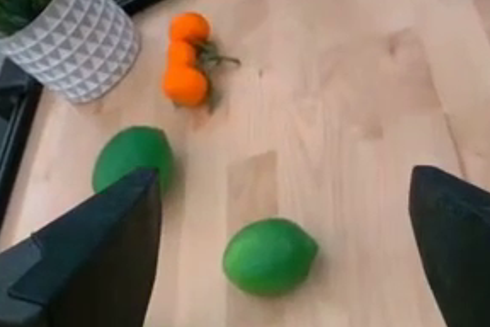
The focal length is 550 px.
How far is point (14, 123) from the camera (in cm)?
70.9
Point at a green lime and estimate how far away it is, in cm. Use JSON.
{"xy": [271, 247], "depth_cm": 37.5}
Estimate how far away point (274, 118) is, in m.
0.498
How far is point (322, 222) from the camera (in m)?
0.412
